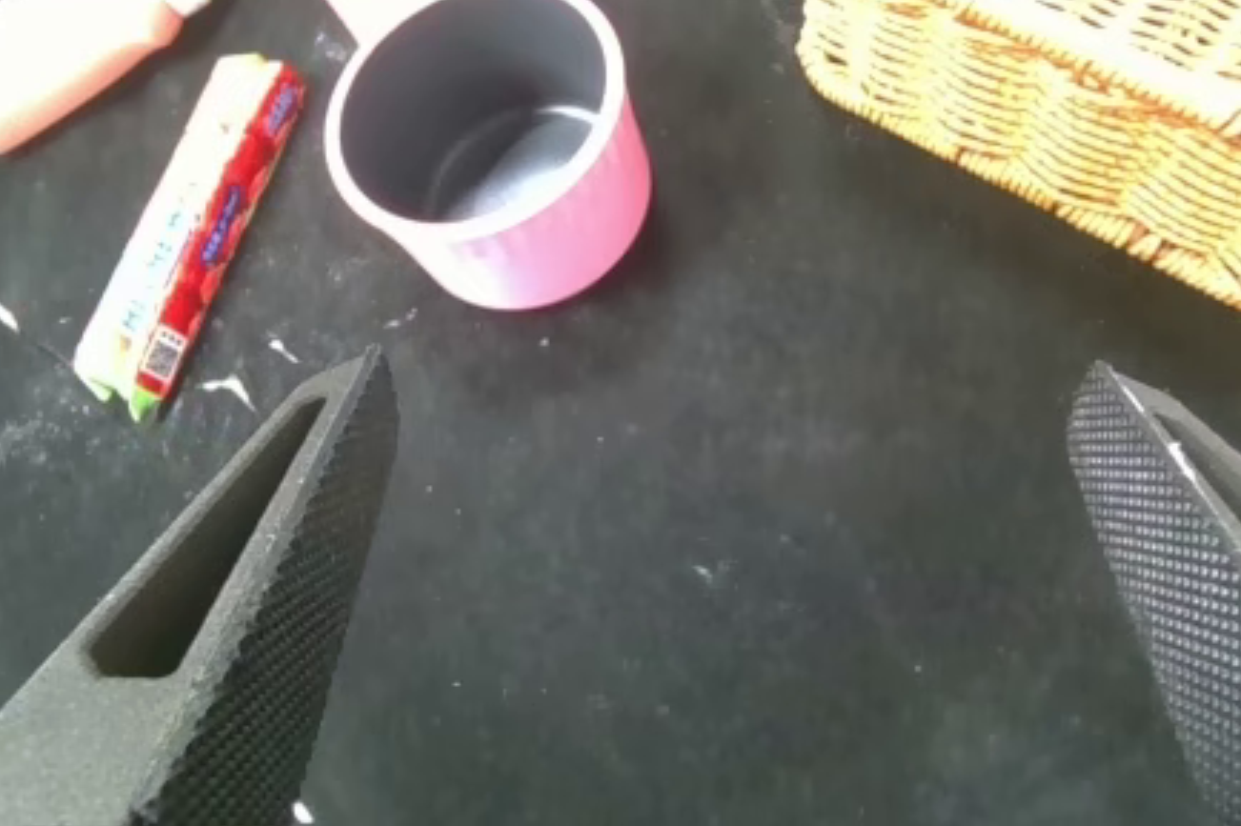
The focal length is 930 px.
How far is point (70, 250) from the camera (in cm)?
34.6
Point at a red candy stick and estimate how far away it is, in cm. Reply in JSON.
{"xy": [190, 227], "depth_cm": 31.3}
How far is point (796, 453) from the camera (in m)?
0.262
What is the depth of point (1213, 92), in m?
0.196
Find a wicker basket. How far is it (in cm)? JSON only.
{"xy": [1182, 84], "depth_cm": 19.8}
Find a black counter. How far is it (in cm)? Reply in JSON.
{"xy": [844, 658], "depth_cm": 24.2}
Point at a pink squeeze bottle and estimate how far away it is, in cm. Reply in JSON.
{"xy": [58, 41], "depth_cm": 34.9}
